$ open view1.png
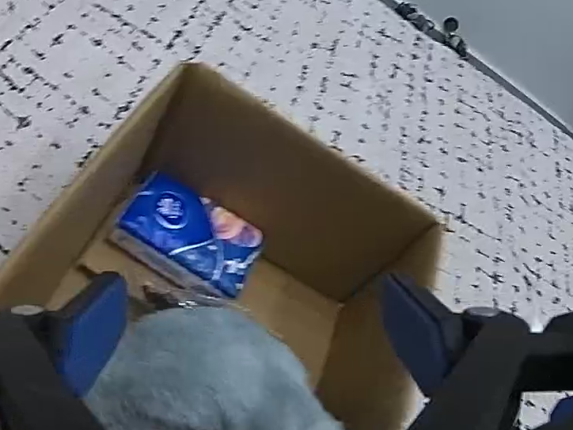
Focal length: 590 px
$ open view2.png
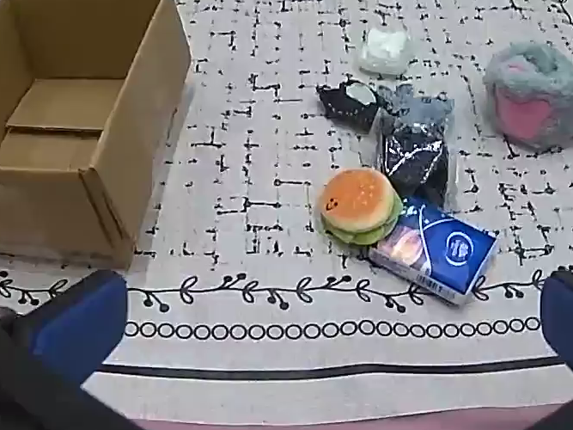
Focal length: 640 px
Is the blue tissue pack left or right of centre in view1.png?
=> Left.
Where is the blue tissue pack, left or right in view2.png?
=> Right.
